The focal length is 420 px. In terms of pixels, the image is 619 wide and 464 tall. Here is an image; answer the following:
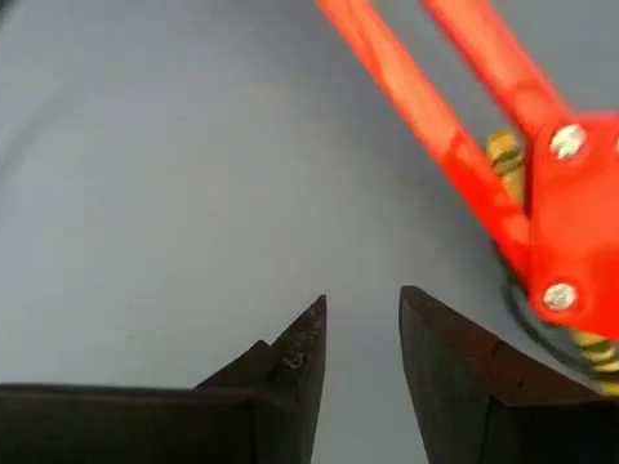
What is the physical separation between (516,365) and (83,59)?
181mm

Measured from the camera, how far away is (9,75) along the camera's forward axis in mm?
167

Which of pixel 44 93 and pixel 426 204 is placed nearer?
pixel 426 204

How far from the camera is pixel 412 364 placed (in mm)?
92

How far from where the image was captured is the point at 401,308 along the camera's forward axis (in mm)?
101

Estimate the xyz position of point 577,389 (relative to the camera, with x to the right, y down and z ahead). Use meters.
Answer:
(0.038, 0.022, 0.058)

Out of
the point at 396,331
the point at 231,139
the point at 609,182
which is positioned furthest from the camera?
the point at 231,139

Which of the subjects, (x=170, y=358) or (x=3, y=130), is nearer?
(x=170, y=358)

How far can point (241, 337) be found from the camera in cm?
13.2

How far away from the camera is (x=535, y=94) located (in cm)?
9.6

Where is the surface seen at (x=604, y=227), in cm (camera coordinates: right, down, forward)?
(6.5, -0.1, 9.1)

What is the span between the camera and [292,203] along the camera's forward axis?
5.53 inches

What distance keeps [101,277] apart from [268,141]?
7.4 centimetres

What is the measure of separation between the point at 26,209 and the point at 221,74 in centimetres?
8.7

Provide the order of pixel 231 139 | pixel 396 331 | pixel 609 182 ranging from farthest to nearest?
pixel 231 139 > pixel 396 331 > pixel 609 182

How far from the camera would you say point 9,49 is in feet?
0.558

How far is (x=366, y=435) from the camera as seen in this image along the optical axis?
0.398 ft

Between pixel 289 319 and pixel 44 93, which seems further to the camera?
pixel 44 93

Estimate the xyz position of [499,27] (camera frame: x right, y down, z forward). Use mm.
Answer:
(45, -48, 98)

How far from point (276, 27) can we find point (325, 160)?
57 millimetres

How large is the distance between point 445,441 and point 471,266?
0.214 ft

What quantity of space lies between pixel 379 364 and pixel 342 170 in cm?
6.3

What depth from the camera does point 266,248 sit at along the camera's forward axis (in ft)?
0.453
